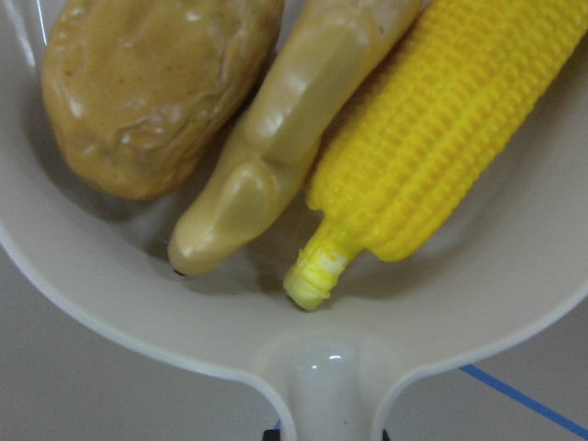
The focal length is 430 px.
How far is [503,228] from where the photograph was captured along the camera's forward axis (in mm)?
178

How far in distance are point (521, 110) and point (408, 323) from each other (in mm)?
91

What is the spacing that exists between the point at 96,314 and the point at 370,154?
0.11 meters

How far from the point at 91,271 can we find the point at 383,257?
105mm

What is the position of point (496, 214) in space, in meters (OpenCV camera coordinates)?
(0.086, -0.004, 0.182)

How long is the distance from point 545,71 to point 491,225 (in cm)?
6.3

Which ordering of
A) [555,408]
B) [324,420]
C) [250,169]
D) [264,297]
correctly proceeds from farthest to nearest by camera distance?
[555,408] → [264,297] → [250,169] → [324,420]

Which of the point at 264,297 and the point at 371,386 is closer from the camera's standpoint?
the point at 371,386

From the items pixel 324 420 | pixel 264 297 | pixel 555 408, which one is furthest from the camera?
pixel 555 408

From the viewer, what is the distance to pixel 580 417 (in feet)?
1.45

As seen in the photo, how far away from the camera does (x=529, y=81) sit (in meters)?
0.16

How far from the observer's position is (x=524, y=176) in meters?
0.18

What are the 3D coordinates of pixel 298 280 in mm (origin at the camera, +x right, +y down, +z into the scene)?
(1, 22, 165)

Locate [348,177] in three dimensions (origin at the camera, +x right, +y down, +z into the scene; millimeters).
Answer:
(21, -17, 164)

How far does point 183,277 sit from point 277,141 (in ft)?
0.21

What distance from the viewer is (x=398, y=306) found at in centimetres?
16.4

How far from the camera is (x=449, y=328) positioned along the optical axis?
0.488ft

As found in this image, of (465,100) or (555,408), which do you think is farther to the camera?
(555,408)

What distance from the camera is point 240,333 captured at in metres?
0.15

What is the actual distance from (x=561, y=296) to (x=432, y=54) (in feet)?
0.32

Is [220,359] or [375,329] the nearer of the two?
[220,359]

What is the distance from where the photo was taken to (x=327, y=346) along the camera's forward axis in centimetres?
15.0

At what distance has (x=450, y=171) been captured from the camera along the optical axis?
15.4 centimetres
